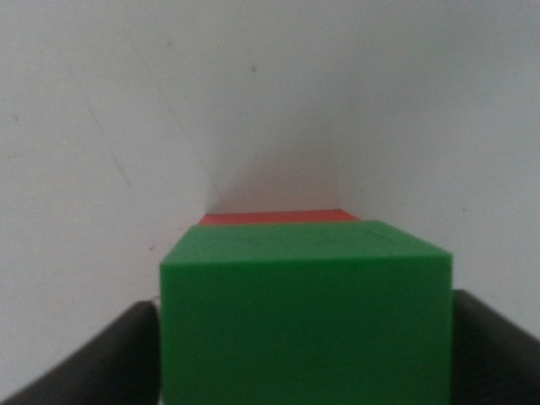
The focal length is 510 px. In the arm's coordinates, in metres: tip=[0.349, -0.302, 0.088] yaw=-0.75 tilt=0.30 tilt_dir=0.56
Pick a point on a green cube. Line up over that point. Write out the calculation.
Green cube: at (307, 309)
Where the gripper would land: (307, 327)
Gap right in the picture ≈ -0.002 m
Gap up in the picture ≈ 0.014 m
Picture right, in the arm's axes = (cos(yaw), sin(yaw)) = (cos(-0.75), sin(-0.75)) = (0.732, -0.682)
Picture up, in the arm's axes = (-sin(yaw), cos(yaw)) = (0.682, 0.732)
Move = gap right × picture right + gap up × picture up = -0.002 × (0.732, -0.682) + 0.014 × (0.682, 0.732) = (0.008, 0.012) m
Goal = tip + move = (0.349, -0.302) + (0.008, 0.012) = (0.357, -0.290) m
Length of the move = √(0.008² + 0.012²) = 0.014 m
Lined up to begin with (within 0.02 m)? 0.014 < 0.02, so yes
